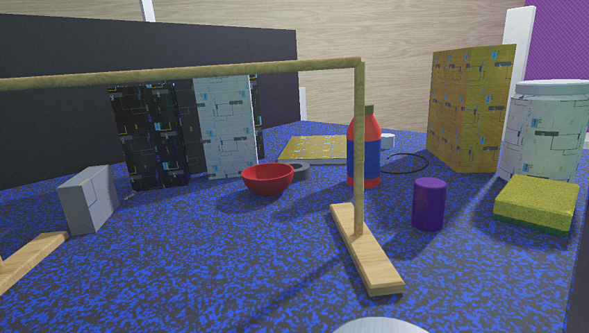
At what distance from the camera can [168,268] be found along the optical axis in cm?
30.3

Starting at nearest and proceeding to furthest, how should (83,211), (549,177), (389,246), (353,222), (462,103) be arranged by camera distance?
(389,246), (353,222), (83,211), (549,177), (462,103)

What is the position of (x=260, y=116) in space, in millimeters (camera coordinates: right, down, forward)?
(-73, -106, 630)

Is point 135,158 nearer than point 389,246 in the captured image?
No

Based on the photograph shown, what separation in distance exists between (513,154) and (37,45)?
0.855 metres

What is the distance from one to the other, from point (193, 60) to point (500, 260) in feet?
2.591

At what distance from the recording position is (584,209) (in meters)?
0.366

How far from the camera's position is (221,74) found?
0.255 m

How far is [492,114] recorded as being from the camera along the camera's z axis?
46.8 centimetres

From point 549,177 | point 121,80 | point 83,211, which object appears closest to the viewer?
point 121,80

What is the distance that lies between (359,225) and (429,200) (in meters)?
0.084

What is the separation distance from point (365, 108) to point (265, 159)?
0.925ft

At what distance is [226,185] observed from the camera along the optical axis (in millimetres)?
516

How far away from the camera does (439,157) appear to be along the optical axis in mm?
579

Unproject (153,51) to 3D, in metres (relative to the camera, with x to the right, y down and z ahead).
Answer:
(-0.343, -0.280, 0.727)

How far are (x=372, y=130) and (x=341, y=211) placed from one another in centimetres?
14.1

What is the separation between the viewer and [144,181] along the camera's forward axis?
0.512 metres

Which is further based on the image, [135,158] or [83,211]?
[135,158]

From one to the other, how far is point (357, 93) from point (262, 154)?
0.406m

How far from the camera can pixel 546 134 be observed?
1.288ft

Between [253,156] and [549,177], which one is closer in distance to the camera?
[549,177]

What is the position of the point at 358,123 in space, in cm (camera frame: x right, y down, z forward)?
(5.9, -4.0, 27.9)

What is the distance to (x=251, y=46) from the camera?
3.013 ft
